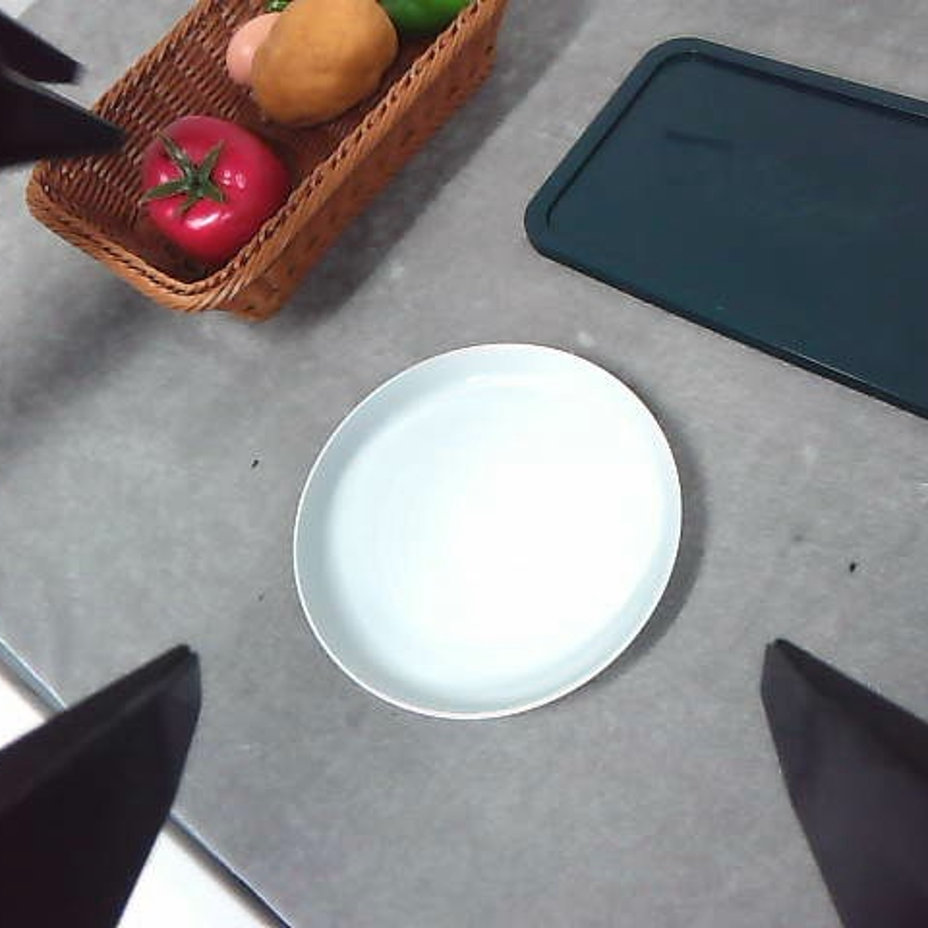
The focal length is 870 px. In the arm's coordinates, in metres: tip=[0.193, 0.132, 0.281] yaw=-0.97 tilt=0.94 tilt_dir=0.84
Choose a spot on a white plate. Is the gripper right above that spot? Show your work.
White plate: pixel (492, 524)
Spot straight below the gripper: (677, 864)
Gap right in the picture ≈ -0.071 m
Gap up in the picture ≈ 0.147 m
Picture right, in the arm's axes = (cos(yaw), sin(yaw)) = (cos(-0.97), sin(-0.97)) = (0.565, -0.825)
Picture up, in the arm's axes = (-sin(yaw), cos(yaw)) = (0.825, 0.565)
Move = gap right × picture right + gap up × picture up = -0.071 × (0.565, -0.825) + 0.147 × (0.825, 0.565) = (0.081, 0.142) m
New position = tip + move = (0.193, 0.132) + (0.081, 0.142) = (0.274, 0.274) m
Length of the move = √(0.081² + 0.142²) = 0.163 m
Lined up (within 0.02 m)? 0.163 ≥ 0.02, so no
